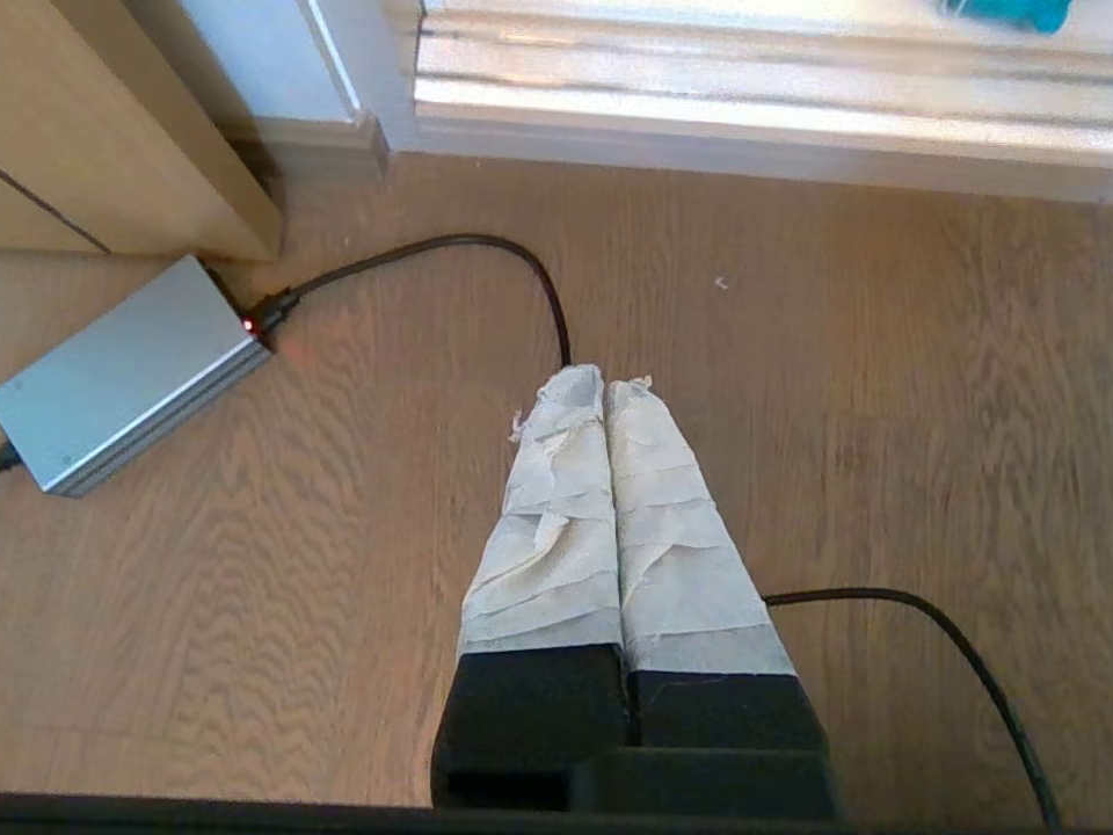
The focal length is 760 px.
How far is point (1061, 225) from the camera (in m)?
0.72
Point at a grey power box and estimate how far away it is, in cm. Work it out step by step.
Pixel: (103, 396)
Endpoints: (21, 455), (232, 306)
Span in pixels = √((232 - 21)² + (455 - 306)²) = 258 px
Real span ≈ 21.7 cm
Depth = focal length × real span / span in pixels = 760 × 21.7 / 258 = 63.9 cm
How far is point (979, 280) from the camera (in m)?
0.71
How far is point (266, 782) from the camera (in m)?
0.64
